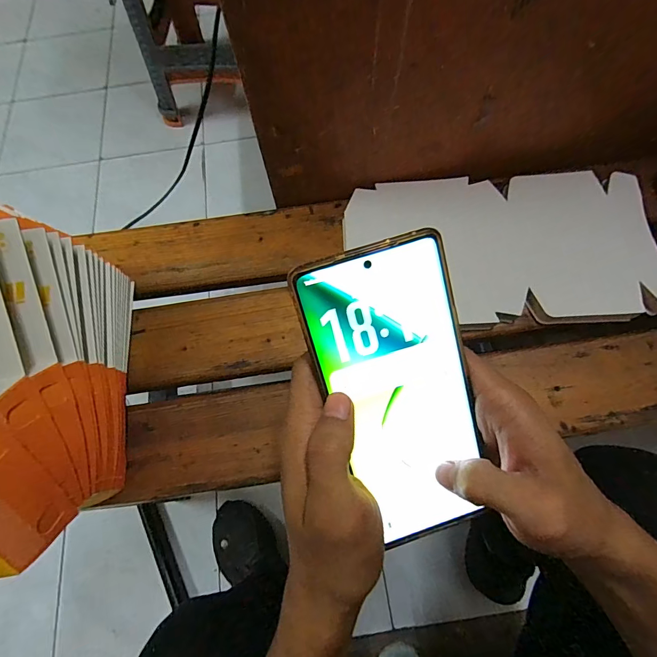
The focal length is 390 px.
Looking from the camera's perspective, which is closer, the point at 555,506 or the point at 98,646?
the point at 555,506

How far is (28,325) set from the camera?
28.5 cm

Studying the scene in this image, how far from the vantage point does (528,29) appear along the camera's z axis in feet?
1.080

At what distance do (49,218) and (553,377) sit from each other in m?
1.168

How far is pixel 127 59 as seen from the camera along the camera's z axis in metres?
1.331

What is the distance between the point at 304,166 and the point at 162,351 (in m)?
0.246

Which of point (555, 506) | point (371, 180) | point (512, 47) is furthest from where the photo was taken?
point (371, 180)

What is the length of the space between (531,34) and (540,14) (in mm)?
14

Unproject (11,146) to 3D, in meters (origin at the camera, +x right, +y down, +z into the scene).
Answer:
(-0.985, -0.567, 1.207)

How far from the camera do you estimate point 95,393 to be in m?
0.323

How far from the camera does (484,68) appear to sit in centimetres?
34.8

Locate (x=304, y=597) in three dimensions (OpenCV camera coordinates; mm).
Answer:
(-11, 125, 181)

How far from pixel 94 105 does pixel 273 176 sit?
1.224 m

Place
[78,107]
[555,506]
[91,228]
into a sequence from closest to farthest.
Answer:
[555,506] → [91,228] → [78,107]

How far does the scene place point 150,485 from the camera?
35.3cm

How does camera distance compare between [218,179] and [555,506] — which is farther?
[218,179]

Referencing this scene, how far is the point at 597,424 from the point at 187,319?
414 millimetres

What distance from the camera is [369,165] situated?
0.423m

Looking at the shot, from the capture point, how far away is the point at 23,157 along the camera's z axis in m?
1.176

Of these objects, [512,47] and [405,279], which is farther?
[512,47]

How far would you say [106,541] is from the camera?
2.473ft

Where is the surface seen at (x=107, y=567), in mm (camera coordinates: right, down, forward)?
(-424, 458, 744)

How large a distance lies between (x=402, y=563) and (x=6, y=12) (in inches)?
90.62
